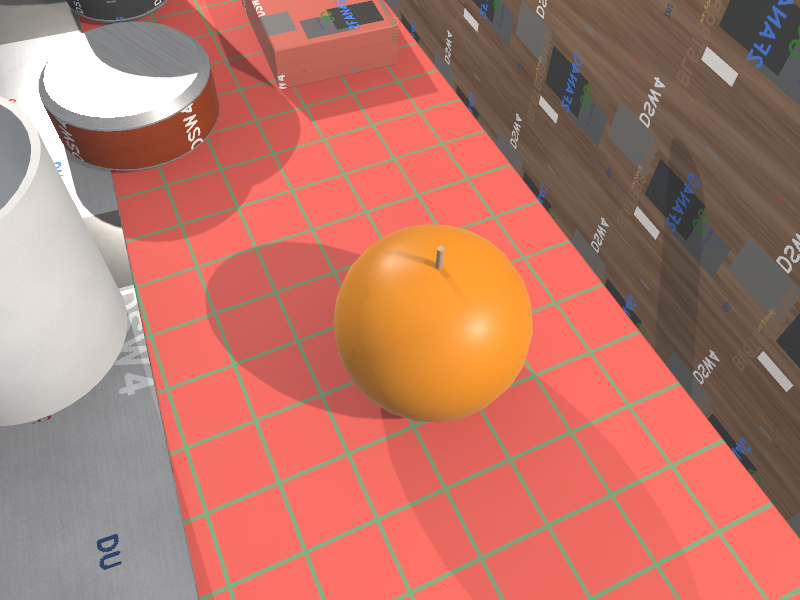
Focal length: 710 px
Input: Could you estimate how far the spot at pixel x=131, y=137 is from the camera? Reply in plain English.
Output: The camera is 344mm from the spot at pixel x=131, y=137.
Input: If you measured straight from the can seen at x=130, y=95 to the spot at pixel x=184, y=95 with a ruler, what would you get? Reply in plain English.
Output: Looks like 26mm.
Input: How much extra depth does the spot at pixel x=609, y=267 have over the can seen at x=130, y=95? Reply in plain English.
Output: The spot at pixel x=609, y=267 sits 357mm further back.
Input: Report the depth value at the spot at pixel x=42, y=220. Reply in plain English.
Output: It's about 234mm away.
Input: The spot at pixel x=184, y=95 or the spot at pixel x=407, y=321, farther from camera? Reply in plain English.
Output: The spot at pixel x=184, y=95 is deeper.
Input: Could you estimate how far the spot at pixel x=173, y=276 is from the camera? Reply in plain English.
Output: Estimated at 332mm.
